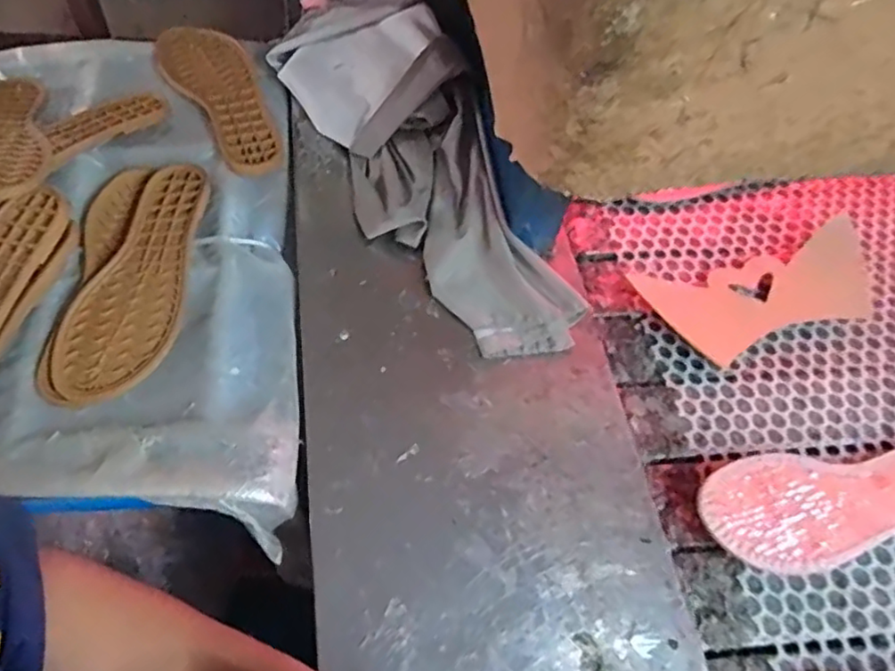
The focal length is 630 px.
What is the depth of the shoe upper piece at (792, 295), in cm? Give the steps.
Opposite edges: (655, 312), (864, 255)
True size ≈ 19.0 cm
Size in pixels = √((864 − 655)² + (312 − 255)²) = 217 px
Distance from the camera = focal length × true size / size in pixels = 630 × 19.0 / 217 = 55.2 cm
